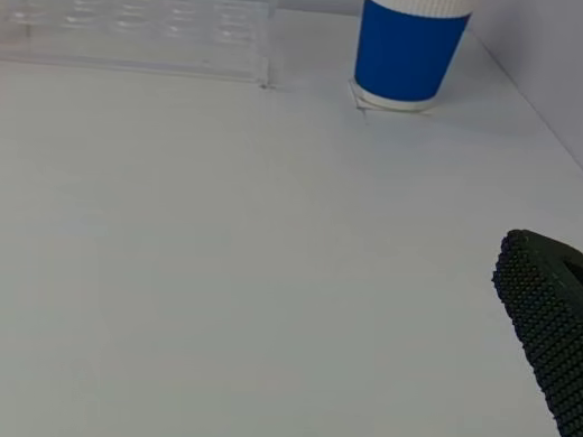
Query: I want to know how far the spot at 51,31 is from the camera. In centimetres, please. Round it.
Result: The spot at 51,31 has a depth from the camera of 53 centimetres.
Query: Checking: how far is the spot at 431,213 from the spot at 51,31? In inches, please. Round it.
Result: Straight-line distance, the spot at 431,213 to the spot at 51,31: 12 inches.
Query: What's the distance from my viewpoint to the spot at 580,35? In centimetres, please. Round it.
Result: In camera coordinates, the spot at 580,35 has a depth of 52 centimetres.
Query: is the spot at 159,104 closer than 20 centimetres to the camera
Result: No
